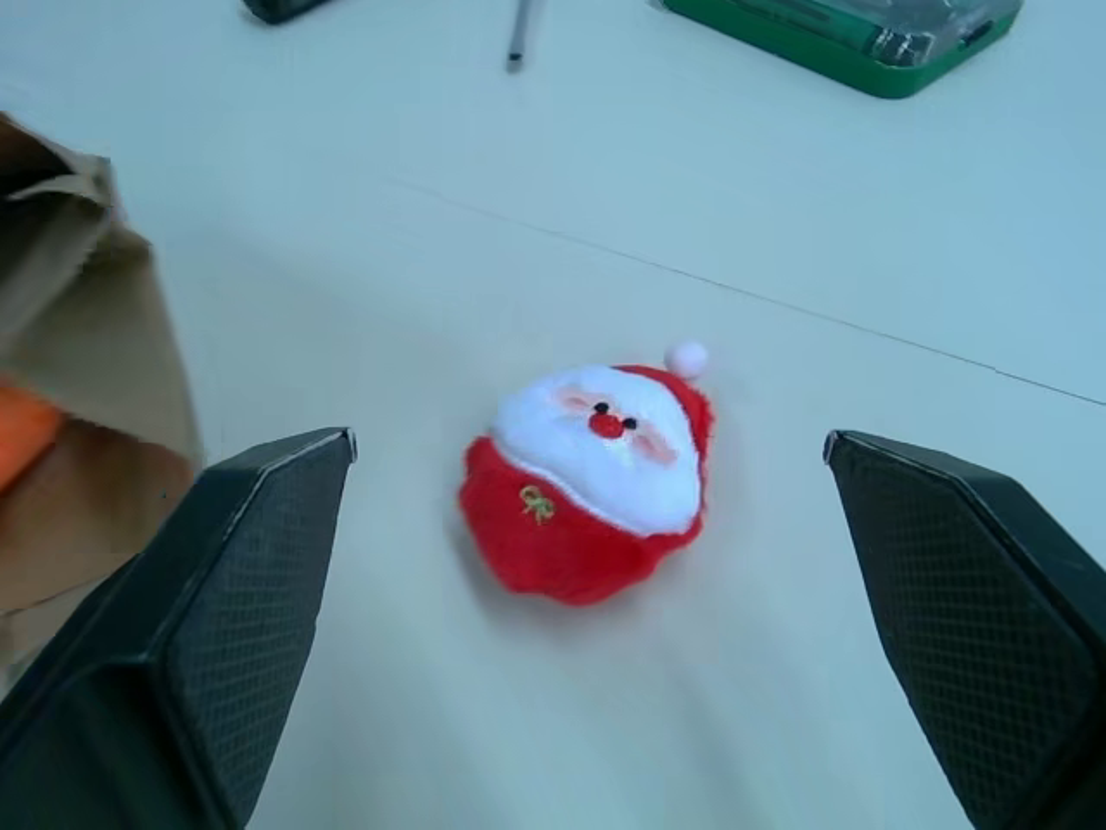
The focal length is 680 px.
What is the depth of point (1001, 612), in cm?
6.4
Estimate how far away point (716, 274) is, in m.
0.279
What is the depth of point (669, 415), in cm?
19.2
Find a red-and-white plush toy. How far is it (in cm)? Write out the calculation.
Pixel: (584, 479)
Endpoints: (464, 512), (705, 458)
Apparent size = sqrt((705 - 464)^2 + (512 - 458)^2) = 247 px
Actual size: about 6.9 cm
Distance from the camera = focal length * actual size / apparent size = 680 * 6.9 / 247 = 19.0 cm
